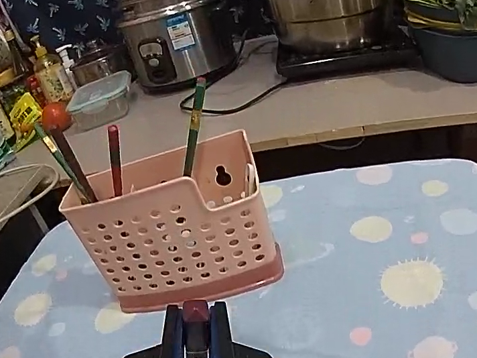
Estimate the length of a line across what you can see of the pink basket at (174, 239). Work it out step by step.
Real span ~ 18.0 cm
Edge pixels: (90, 255), (264, 204)
Span in pixels = sqrt((264 - 90)**2 + (255 - 204)**2) = 181 px
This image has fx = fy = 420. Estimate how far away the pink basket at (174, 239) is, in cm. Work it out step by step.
Distance = focal length * real span / span in pixels = 420 * 18.0 / 181 = 41.8 cm
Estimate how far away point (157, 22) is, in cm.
80.9
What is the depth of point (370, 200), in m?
0.47
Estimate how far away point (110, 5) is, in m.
1.11
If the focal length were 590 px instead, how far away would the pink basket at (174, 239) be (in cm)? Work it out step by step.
Distance = focal length * real span / span in pixels = 590 * 18.0 / 181 = 58.7 cm
